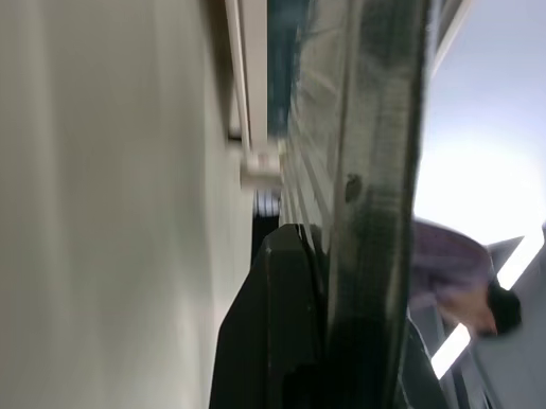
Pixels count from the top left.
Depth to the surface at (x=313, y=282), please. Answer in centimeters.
7.3 cm
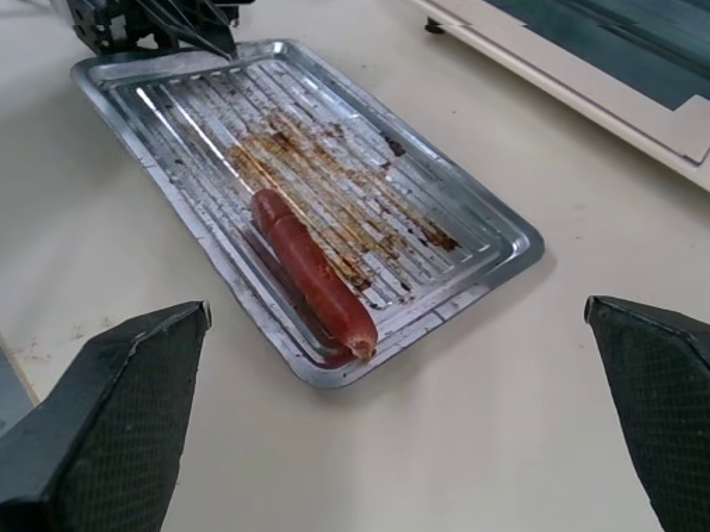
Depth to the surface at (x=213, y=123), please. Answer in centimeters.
32.8 cm
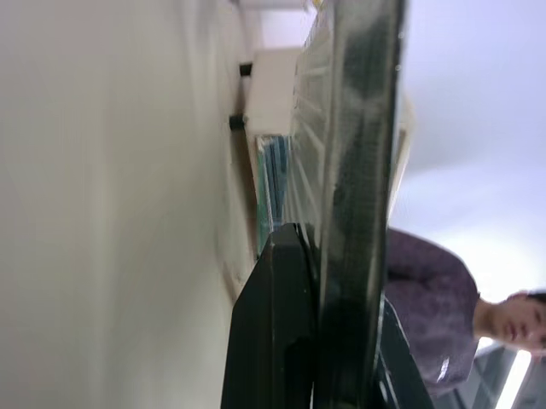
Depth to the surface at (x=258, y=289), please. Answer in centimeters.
6.7 cm
